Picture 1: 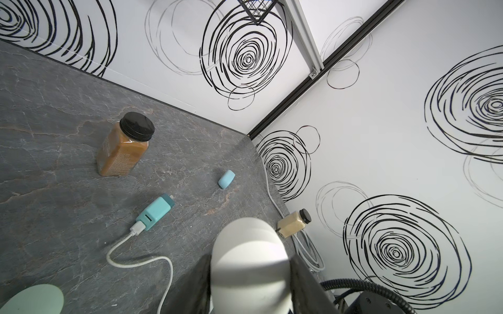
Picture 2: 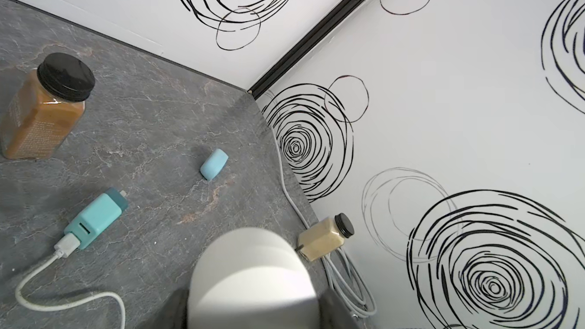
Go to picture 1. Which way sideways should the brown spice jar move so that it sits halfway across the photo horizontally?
right
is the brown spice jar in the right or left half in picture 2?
left
